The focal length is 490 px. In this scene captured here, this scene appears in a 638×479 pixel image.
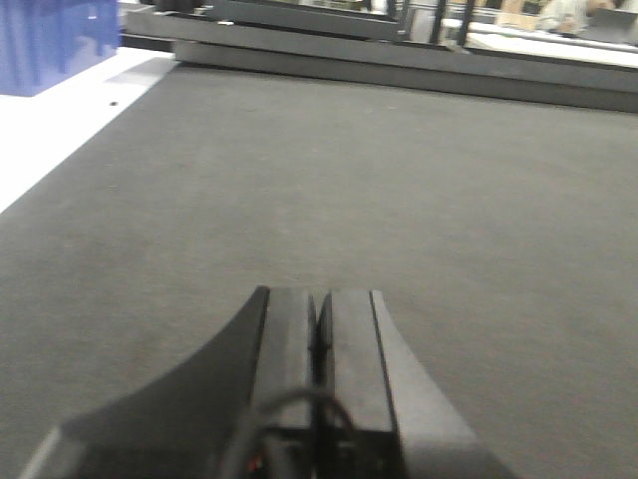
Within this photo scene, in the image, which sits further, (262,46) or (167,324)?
(262,46)

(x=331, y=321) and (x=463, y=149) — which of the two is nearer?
(x=331, y=321)

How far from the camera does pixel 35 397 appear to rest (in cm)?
24.9

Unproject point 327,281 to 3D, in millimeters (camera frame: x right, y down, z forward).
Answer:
(15, 49, 372)

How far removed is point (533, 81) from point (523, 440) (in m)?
1.240

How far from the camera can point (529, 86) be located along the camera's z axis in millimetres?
1290

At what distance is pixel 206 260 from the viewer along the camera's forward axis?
0.373 m

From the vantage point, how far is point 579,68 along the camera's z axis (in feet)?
4.504

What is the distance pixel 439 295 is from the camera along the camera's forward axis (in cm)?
37.4

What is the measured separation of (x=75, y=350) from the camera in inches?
11.00

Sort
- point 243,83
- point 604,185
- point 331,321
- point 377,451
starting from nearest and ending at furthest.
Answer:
point 377,451, point 331,321, point 604,185, point 243,83

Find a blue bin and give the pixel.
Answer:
[49,39]

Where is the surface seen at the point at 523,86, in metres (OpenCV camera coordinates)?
(0.560, -0.340, 1.286)

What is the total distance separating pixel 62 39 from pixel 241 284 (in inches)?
30.37

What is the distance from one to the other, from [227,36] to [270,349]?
1308 mm

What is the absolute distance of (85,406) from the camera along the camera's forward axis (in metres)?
0.255

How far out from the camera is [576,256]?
1.541ft

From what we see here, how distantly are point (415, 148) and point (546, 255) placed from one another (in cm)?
29.7
